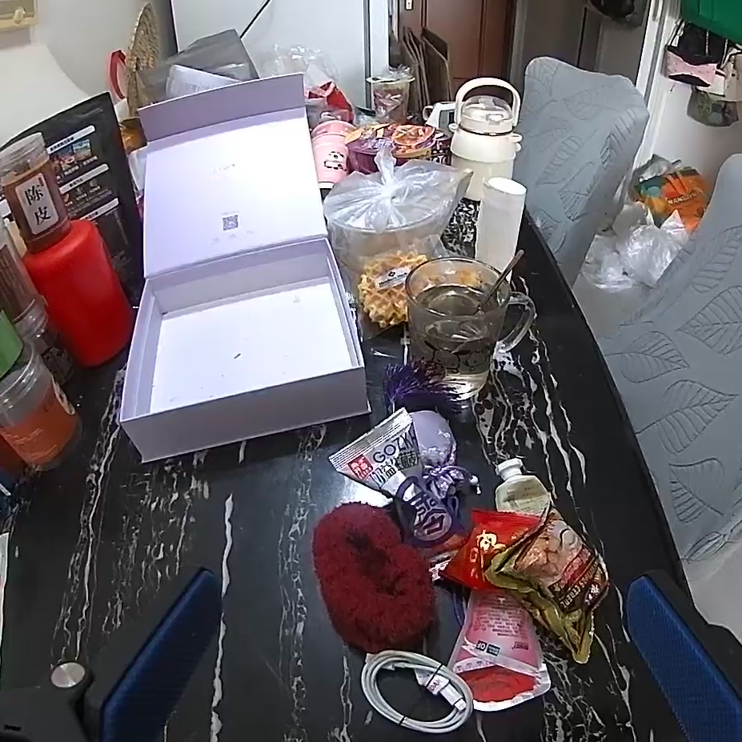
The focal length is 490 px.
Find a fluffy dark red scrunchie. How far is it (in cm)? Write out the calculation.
Location: (374, 580)
Edge pixels: (321, 590), (427, 563)
Size in the image = sqrt((427 - 321)^2 + (590 - 563)^2) = 109 px
Real size: about 7.1 cm
Distance from the camera = focal length * real size / size in the image = 490 * 7.1 / 109 = 31.9 cm
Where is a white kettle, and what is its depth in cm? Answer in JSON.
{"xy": [485, 143], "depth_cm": 62.1}
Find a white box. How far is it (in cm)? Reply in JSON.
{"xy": [245, 342], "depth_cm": 49.9}
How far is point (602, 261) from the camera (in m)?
1.81
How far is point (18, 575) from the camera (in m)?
0.33
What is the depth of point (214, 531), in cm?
37.2
